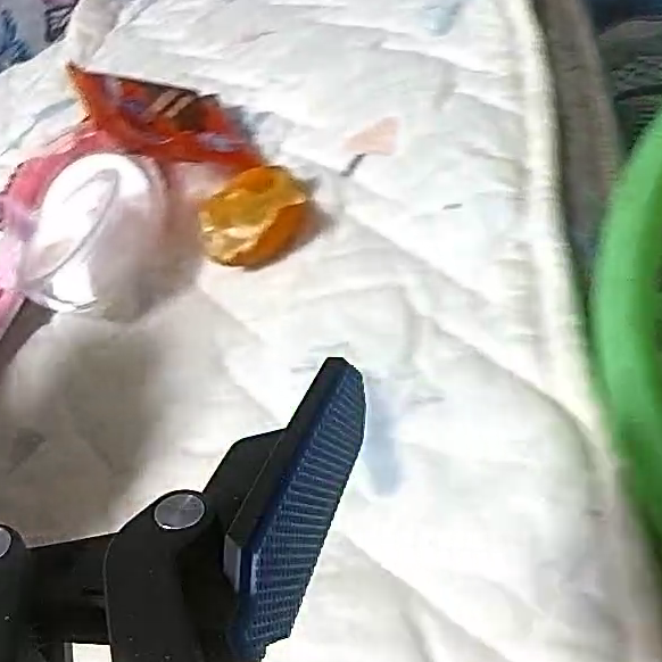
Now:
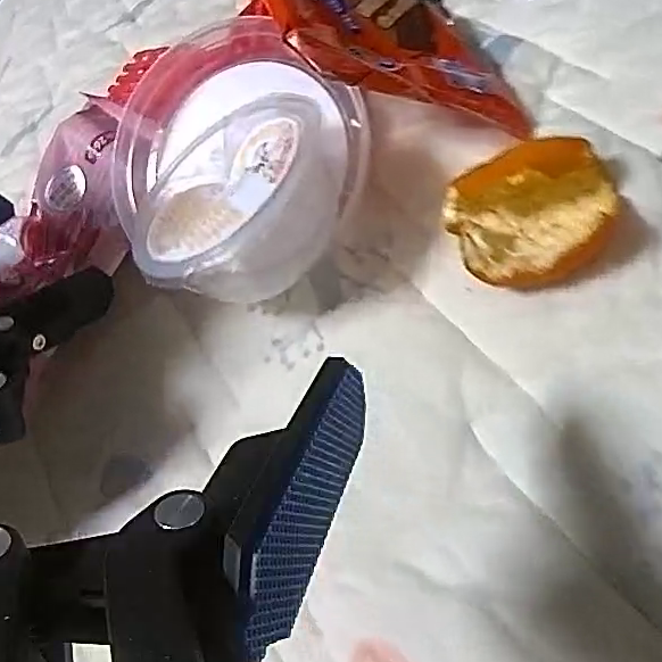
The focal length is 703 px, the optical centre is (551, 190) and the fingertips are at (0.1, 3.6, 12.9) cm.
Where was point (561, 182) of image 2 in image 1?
[266, 195]
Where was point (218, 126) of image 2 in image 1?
[67, 200]
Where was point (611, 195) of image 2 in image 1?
[298, 198]
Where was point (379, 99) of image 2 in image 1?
[173, 168]
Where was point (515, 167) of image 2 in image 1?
[233, 189]
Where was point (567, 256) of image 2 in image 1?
[263, 237]
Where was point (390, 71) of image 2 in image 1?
[163, 144]
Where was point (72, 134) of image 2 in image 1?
out of view
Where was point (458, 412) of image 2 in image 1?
[214, 351]
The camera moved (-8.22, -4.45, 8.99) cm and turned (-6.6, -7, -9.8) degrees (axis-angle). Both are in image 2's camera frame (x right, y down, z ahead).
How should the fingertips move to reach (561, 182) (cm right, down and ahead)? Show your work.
Same point in image 1: (266, 195)
Lens distortion: too large to triangulate
Estimated depth ≈ 18.8 cm
Right of the camera = (x − centre x) × depth ÷ focal length = (561 − 551) × 18.8 ÷ 703 = 0.3 cm
Down from the camera = (y − centre y) × depth ÷ focal length = (182 − 190) × 18.8 ÷ 703 = -0.2 cm
Offset = (right, down, depth) − fingertips = (0.3, -0.2, 18.8) − (0.1, 3.6, 12.9) = (0.2, -3.8, 5.9) cm
If I closed now, would that point be between the fingertips? no
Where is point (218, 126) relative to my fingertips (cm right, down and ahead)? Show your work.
Same point in image 1: (67, 200)
Lens distortion: too large to triangulate
Estimated depth ≈ 21.2 cm
Right of the camera ≈ -10.9 cm
Down from the camera ≈ -2.1 cm
Offset = (right, down, depth) − fingertips = (-10.9, -2.1, 21.2) − (0.1, 3.6, 12.9) = (-11.0, -5.7, 8.3) cm
If I closed now, would that point be between the fingertips? no
